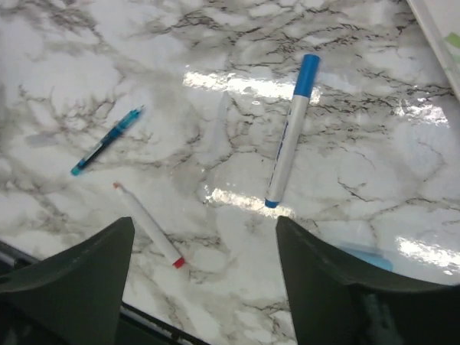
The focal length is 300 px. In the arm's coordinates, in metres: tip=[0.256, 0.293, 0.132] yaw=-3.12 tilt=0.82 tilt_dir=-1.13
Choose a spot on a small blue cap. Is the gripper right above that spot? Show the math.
Small blue cap: at (272, 204)
Where the gripper would land: (265, 190)
Gap right in the picture ~ 0.007 m
Gap up in the picture ~ -0.011 m
Picture right, in the arm's axes = (cos(yaw), sin(yaw)) = (cos(-3.12), sin(-3.12)) = (-1.000, -0.022)
Picture up, in the arm's axes = (-sin(yaw), cos(yaw)) = (0.022, -1.000)
Move = gap right * picture right + gap up * picture up = 0.007 * (-1.000, -0.022) + (-0.011) * (0.022, -1.000) = (-0.007, 0.011) m
Goal = tip + move = (0.256, 0.293) + (-0.007, 0.011) = (0.249, 0.304) m
Distance to move = sqrt((-0.007)**2 + 0.011**2) = 0.013 m
Lined up (within 0.02 m)? 0.013 < 0.02, so yes
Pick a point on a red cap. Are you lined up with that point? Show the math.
Red cap: at (180, 262)
Where the gripper would land: (265, 190)
Gap right in the picture ~ -0.088 m
Gap up in the picture ~ -0.078 m
Picture right, in the arm's axes = (cos(yaw), sin(yaw)) = (cos(-3.12), sin(-3.12)) = (-1.000, -0.022)
Picture up, in the arm's axes = (-sin(yaw), cos(yaw)) = (0.022, -1.000)
Move = gap right * picture right + gap up * picture up = -0.088 * (-1.000, -0.022) + (-0.078) * (0.022, -1.000) = (0.086, 0.080) m
Goal = tip + move = (0.256, 0.293) + (0.086, 0.080) = (0.342, 0.373) m
Distance to move = sqrt(0.086**2 + 0.080**2) = 0.117 m
Lined up (within 0.02 m)? 0.117 >= 0.02, so no
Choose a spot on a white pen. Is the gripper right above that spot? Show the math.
White pen: at (141, 216)
Where the gripper would land: (265, 190)
Gap right in the picture ~ -0.134 m
Gap up in the picture ~ -0.035 m
Picture right, in the arm's axes = (cos(yaw), sin(yaw)) = (cos(-3.12), sin(-3.12)) = (-1.000, -0.022)
Picture up, in the arm's axes = (-sin(yaw), cos(yaw)) = (0.022, -1.000)
Move = gap right * picture right + gap up * picture up = -0.134 * (-1.000, -0.022) + (-0.035) * (0.022, -1.000) = (0.133, 0.038) m
Goal = tip + move = (0.256, 0.293) + (0.133, 0.038) = (0.389, 0.331) m
Distance to move = sqrt(0.133**2 + 0.038**2) = 0.138 m
Lined up (within 0.02 m)? 0.138 >= 0.02, so no
